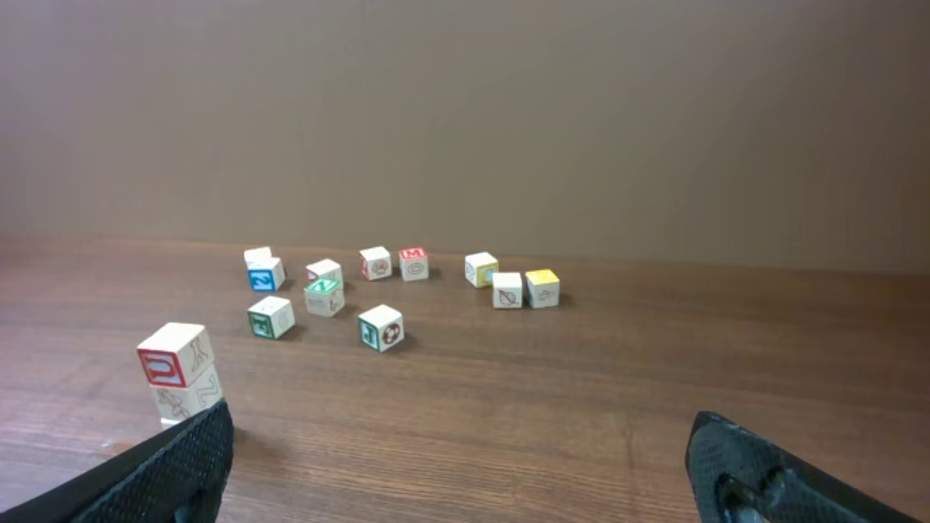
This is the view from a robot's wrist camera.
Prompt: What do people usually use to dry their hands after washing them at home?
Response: a towel

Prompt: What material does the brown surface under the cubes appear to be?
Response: wood

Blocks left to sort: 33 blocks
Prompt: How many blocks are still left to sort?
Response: 33 blocks

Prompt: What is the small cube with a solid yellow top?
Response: a toy block

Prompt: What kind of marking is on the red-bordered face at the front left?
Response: a red letter

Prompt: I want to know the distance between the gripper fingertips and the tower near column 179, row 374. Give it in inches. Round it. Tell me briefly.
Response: Roughly 11 in.

